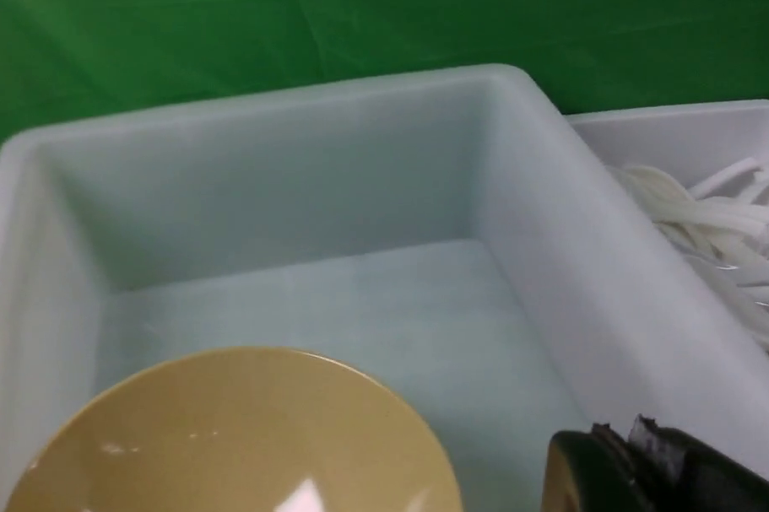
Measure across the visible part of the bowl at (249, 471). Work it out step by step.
Physical span ≈ 21.2 cm
Opposite edges: (28, 467), (450, 467)
Span in pixels = 450 - 28 = 422 px
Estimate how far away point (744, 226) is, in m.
0.560
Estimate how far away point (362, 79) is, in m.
0.598
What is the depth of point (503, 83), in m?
0.578
